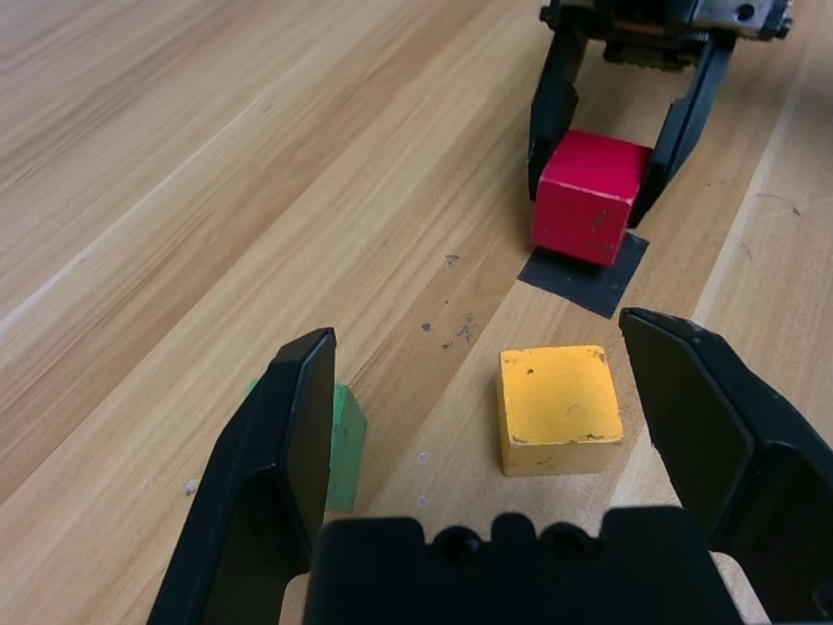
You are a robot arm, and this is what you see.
the yellow block at pixel 556,396 grip opening: 4 cm
